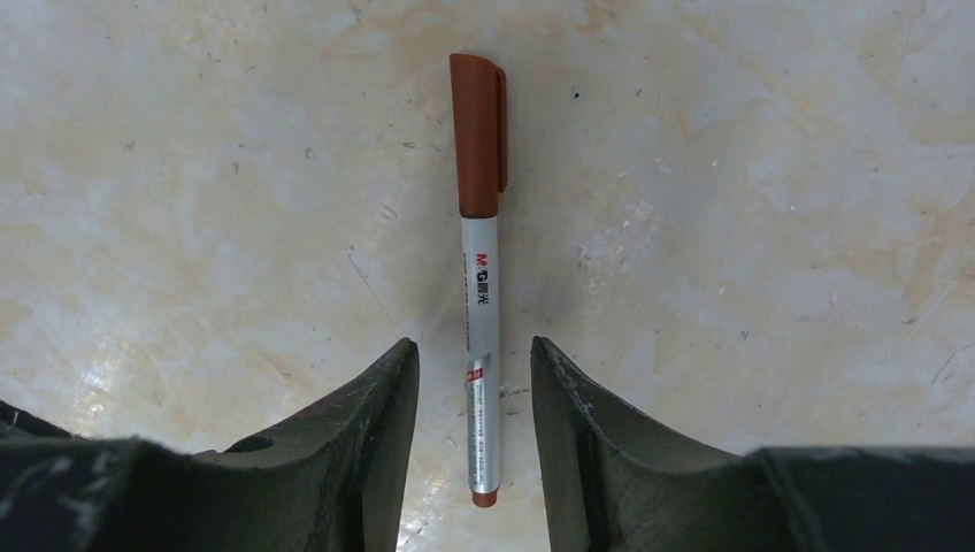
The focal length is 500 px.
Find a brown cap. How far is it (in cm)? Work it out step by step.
Pixel: (478, 81)
Edge pixels: (476, 56), (487, 218)
Size in pixels = √((487 - 476)² + (218 - 56)²) = 162 px
True size ≈ 4.1 cm
Distance from the camera = focal length × true size / size in pixels = 500 × 4.1 / 162 = 12.7 cm
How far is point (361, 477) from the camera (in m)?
0.075
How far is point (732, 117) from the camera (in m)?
0.135
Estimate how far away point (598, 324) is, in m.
0.155
